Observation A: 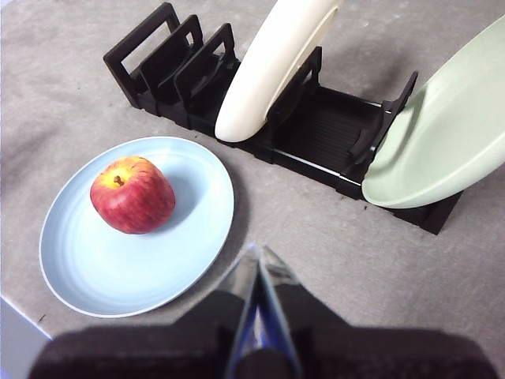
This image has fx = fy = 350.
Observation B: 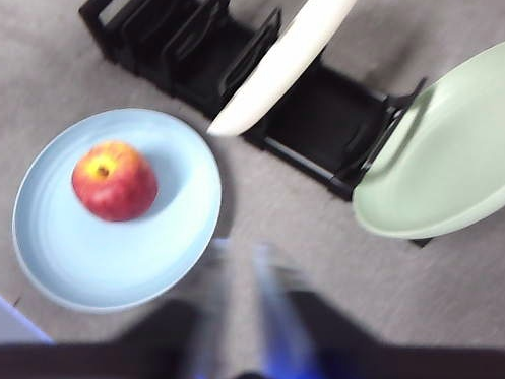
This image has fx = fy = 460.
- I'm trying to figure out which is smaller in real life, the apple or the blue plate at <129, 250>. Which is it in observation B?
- The apple
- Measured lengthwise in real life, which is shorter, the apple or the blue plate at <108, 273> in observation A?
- The apple
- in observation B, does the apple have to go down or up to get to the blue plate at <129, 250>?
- Down
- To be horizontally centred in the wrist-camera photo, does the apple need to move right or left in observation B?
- Right
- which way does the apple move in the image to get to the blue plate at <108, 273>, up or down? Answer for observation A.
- Down
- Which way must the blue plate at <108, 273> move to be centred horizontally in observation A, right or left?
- Right
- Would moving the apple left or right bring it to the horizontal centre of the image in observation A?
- Right
